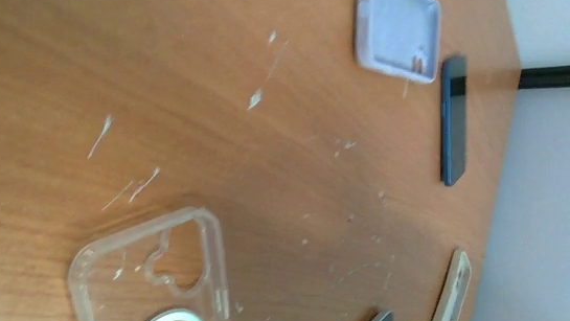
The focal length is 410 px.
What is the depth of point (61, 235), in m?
0.159
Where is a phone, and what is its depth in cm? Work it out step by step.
Position in the image: (455, 68)
Edges: (453, 56), (453, 184)
Apparent span = 184 - 56 = 128 px
Real span ≈ 14.8 cm
Depth = focal length × real span / apparent span = 410 × 14.8 / 128 = 47.4 cm
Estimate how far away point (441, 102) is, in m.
0.458
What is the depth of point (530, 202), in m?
0.738
